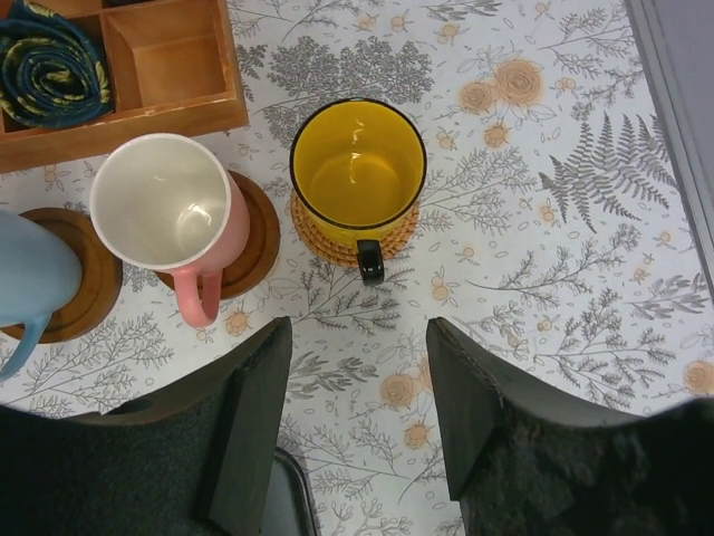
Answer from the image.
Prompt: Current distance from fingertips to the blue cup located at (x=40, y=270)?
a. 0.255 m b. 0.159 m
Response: a

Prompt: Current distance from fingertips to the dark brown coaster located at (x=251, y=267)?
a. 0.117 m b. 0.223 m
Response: b

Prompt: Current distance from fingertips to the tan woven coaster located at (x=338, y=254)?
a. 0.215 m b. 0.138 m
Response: a

